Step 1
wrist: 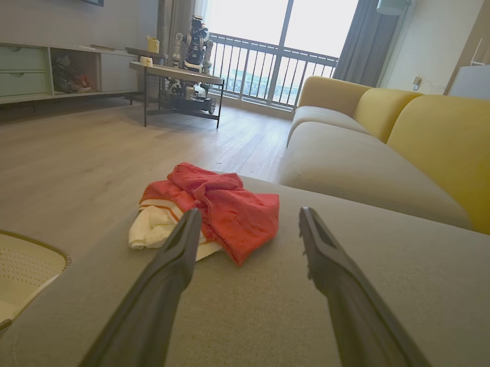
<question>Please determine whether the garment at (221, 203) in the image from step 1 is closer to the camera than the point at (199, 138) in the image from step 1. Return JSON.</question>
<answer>{"value": true}</answer>
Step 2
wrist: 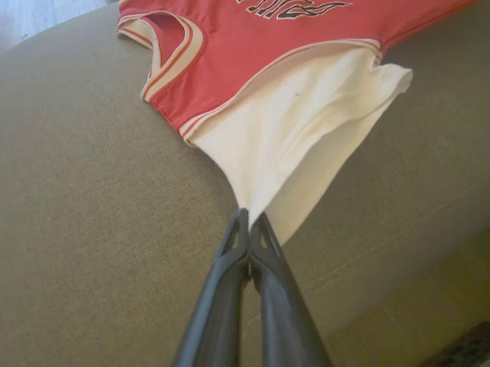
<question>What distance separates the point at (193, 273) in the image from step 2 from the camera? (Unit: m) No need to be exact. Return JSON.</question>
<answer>{"value_m": 0.2}</answer>
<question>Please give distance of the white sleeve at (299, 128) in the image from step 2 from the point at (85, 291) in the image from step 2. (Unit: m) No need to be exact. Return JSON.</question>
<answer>{"value_m": 0.2}</answer>
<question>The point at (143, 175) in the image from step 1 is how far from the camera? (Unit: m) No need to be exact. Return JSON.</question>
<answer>{"value_m": 1.3}</answer>
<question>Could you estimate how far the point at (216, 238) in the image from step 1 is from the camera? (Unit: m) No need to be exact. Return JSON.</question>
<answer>{"value_m": 0.3}</answer>
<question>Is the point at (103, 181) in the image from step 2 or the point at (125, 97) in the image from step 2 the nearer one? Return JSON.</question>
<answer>{"value": "point at (103, 181) in the image from step 2"}</answer>
